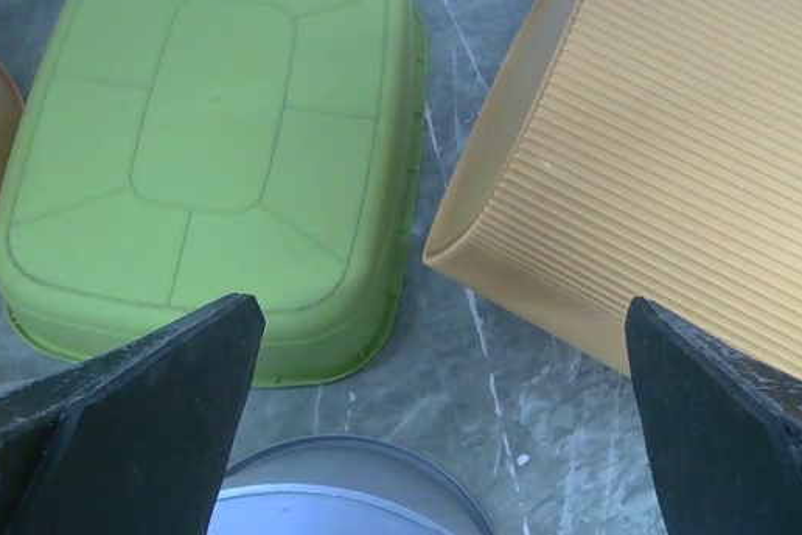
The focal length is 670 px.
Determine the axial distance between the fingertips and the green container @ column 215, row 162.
About 22.7 centimeters.
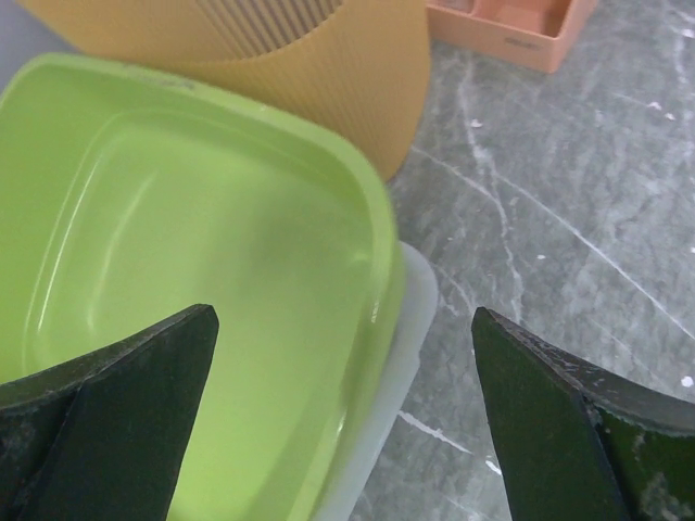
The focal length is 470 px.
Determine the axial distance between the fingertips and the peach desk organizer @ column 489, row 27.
About 35.1 centimeters.
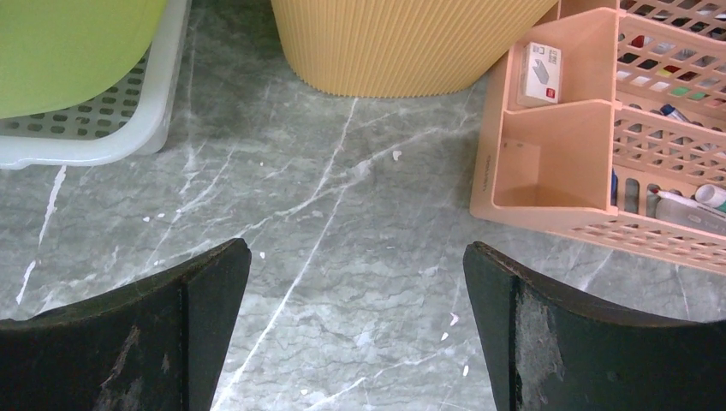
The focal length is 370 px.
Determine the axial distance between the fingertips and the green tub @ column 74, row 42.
About 6.4 centimeters.
